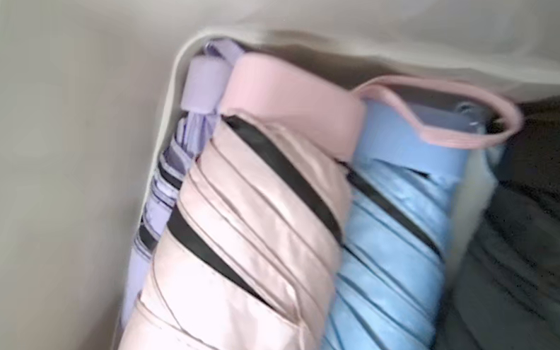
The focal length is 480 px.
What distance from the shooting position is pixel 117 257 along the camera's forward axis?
193 millimetres

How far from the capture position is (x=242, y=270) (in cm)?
15.9

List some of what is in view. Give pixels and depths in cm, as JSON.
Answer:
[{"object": "storage box", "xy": [11, 66], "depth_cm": 11.7}, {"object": "pink umbrella", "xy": [232, 286], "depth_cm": 15.8}]

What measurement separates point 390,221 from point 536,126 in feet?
0.19

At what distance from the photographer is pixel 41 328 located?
6.09 inches

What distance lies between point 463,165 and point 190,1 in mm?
120

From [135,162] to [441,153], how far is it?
0.12 m

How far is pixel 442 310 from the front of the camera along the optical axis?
0.680 ft

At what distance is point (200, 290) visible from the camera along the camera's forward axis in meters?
0.16

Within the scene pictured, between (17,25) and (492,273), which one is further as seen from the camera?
(492,273)

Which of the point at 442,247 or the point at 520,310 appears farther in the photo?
the point at 442,247

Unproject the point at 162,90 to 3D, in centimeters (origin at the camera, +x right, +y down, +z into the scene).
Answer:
(-5.1, -3.4, 19.8)

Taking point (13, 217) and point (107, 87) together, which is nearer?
point (13, 217)

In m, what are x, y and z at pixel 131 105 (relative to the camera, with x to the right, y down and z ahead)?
(-0.059, -0.026, 0.179)

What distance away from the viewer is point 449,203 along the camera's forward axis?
0.674 ft

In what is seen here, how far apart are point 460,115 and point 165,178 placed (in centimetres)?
11.5

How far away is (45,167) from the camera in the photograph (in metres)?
0.14

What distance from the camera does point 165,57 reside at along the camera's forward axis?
19.2 centimetres
